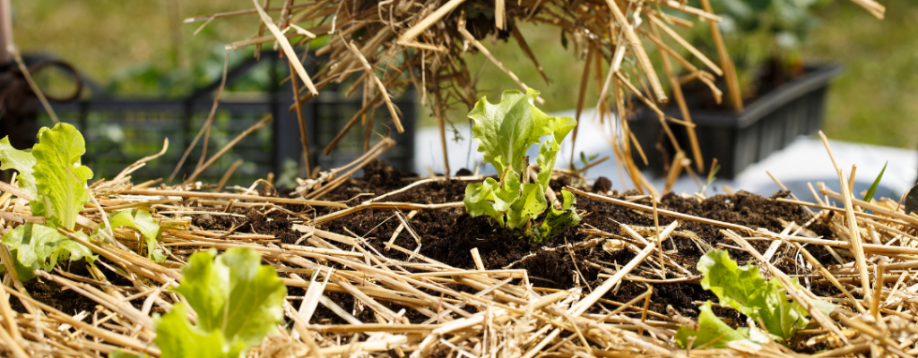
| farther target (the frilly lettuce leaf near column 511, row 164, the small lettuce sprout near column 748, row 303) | The frilly lettuce leaf |
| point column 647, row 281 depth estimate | 44.9 centimeters |
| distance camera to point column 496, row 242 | 47.9 centimeters |
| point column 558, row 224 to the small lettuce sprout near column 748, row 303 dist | 12.5 centimeters |
